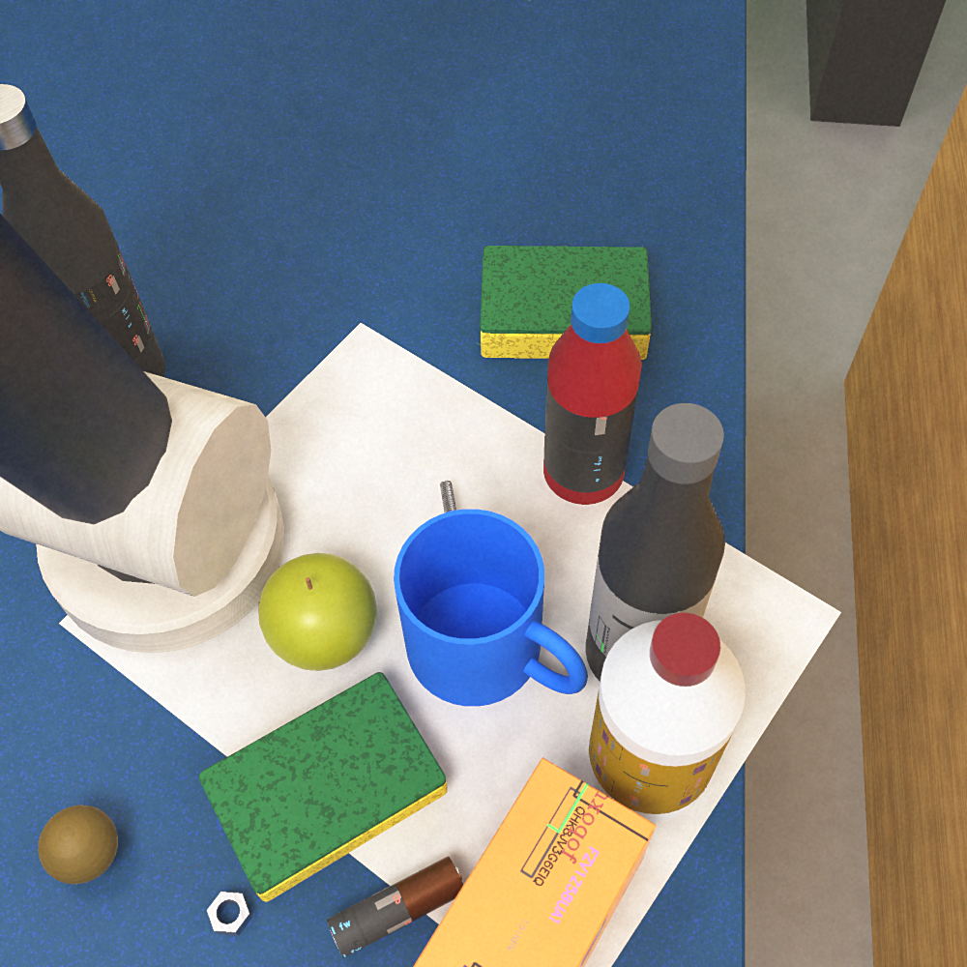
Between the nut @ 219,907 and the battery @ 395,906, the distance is 3.7 inches.
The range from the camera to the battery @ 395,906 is 23.8 inches.
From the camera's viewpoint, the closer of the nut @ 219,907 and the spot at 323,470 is the nut @ 219,907.
